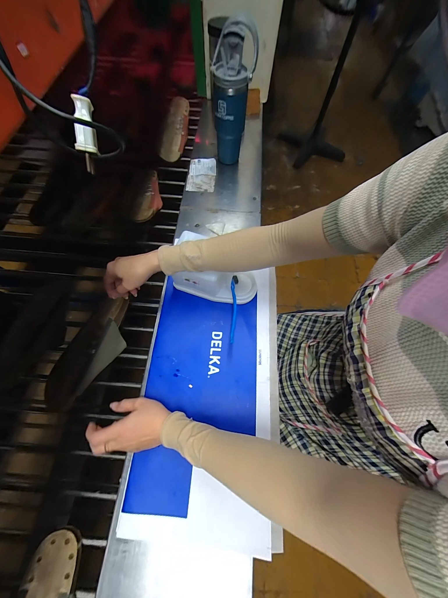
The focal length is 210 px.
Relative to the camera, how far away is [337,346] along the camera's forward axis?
394mm

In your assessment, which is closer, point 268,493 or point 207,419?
point 268,493

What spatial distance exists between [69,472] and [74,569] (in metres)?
0.382

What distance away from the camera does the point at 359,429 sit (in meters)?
0.329

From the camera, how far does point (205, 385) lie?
41.7 cm

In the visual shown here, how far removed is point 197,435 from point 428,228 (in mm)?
384

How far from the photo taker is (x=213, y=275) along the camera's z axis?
40.6cm

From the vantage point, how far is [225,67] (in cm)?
51.6

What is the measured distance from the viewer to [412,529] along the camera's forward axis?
0.152m

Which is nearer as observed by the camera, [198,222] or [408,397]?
[408,397]

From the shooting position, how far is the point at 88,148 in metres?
0.198

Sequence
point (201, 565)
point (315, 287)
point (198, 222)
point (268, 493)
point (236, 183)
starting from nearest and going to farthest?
point (268, 493) < point (201, 565) < point (198, 222) < point (236, 183) < point (315, 287)

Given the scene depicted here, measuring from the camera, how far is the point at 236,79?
50.0 centimetres

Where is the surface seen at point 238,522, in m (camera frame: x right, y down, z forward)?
(0.024, 0.366, 0.341)

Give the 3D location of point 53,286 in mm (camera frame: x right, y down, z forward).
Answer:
(-449, -33, 549)

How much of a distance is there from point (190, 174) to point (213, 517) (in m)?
0.845

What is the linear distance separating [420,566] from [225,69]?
844mm

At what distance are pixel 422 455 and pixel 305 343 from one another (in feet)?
0.945

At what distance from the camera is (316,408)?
1.278 feet

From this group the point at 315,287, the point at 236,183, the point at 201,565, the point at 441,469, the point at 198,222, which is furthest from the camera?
the point at 315,287

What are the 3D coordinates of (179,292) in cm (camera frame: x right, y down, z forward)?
(-11.0, -1.5, 50.8)

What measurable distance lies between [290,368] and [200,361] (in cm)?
19.9

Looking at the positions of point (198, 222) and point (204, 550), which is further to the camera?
point (198, 222)
